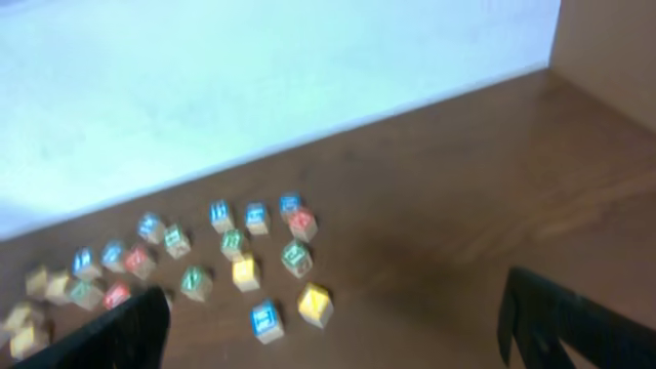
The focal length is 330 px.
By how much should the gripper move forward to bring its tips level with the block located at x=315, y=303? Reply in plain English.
Along the gripper's pointing direction, the block located at x=315, y=303 lies ahead of the fingertips by 23.7 cm.
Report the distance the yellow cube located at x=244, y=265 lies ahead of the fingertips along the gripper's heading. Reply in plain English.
Ignoring sideways offset, the yellow cube located at x=244, y=265 is ahead of the fingertips along the gripper's axis by 30.4 cm.
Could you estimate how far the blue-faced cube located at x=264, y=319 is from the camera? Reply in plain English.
Looking through the camera, the blue-faced cube located at x=264, y=319 is about 40.7 cm away.
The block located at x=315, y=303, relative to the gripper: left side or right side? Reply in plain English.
With respect to the fingers, the block located at x=315, y=303 is located on the left.
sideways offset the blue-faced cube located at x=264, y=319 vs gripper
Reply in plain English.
The TCP must translate sideways to align with the blue-faced cube located at x=264, y=319, by 7.5 cm to the left.
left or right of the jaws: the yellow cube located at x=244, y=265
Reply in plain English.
For alignment with the yellow cube located at x=244, y=265, the direction of travel is left.
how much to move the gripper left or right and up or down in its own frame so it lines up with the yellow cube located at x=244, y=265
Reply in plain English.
To center the yellow cube located at x=244, y=265 on the tool axis, the gripper moves 11.5 cm to the left and 22.9 cm down.
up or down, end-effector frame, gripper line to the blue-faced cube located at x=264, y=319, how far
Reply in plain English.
In the wrist view, the vertical jog that puts the tool tip in line with the blue-faced cube located at x=264, y=319 is 25.0 cm down.
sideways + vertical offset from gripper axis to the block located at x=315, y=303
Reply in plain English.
The sideways and vertical offset from the gripper's axis to the block located at x=315, y=303 is 1.3 cm to the left and 23.3 cm down.
